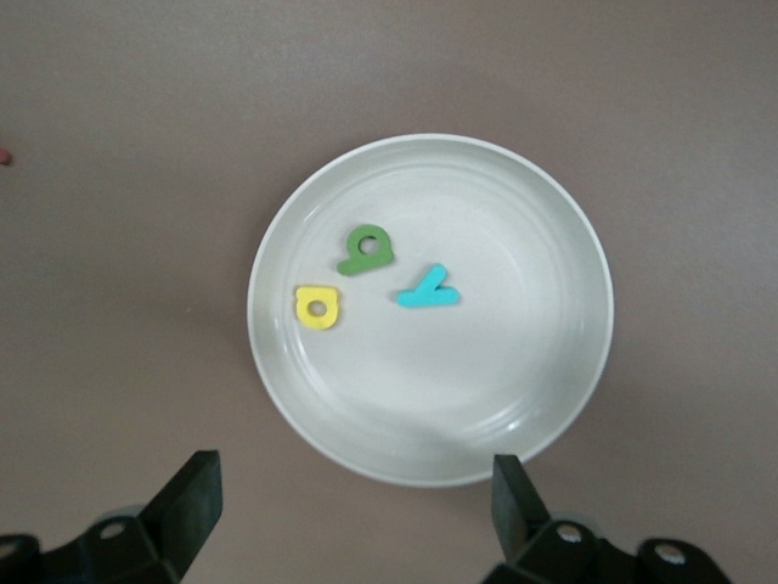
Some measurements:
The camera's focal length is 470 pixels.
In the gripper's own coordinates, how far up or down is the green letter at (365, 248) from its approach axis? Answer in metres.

0.073 metres up.

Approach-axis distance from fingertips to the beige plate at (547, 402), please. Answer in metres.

0.107 metres.

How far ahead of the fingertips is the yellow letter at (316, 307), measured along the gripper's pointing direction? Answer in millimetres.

118 millimetres.

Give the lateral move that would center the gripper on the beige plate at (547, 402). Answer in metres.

0.102 metres right.

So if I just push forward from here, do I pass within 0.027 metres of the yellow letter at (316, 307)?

No.

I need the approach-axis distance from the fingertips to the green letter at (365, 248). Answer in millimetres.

114 millimetres.

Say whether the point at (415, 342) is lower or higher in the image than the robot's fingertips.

Higher.

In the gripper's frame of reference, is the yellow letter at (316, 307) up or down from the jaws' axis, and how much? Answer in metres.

0.039 metres up.

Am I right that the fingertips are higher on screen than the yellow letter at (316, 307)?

No.

